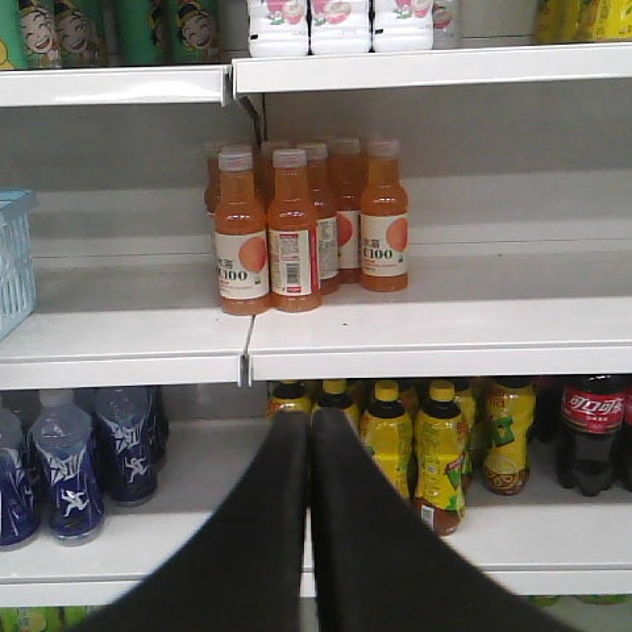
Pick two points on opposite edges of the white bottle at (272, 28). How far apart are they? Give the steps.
True size ≈ 6.0 cm
Opposite edges: (249, 28), (307, 28)
Apparent size = 307 - 249 = 58 px
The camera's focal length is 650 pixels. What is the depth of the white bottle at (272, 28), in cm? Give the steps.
Distance = focal length × true size / apparent size = 650 × 6.0 / 58 = 67.2 cm
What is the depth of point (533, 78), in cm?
59.4
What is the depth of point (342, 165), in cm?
86.7
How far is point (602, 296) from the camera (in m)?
0.82
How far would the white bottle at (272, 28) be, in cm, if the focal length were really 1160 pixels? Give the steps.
Distance = focal length × true size / apparent size = 1160 × 6.0 / 58 = 120.0 cm
